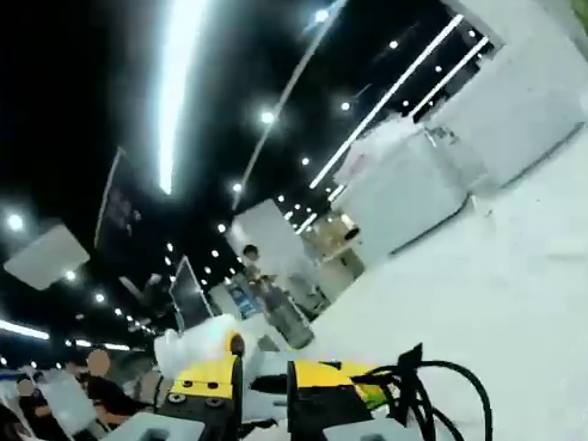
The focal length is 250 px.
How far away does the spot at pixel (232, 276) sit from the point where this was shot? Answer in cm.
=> approximately 565.3 cm
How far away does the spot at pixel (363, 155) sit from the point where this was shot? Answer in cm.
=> approximately 76.0 cm
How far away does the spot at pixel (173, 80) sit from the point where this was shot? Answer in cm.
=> approximately 178.6 cm
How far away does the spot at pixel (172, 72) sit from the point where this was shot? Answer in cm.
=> approximately 170.6 cm
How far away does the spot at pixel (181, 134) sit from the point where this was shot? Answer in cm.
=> approximately 280.4 cm
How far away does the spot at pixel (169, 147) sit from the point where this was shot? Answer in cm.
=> approximately 239.3 cm
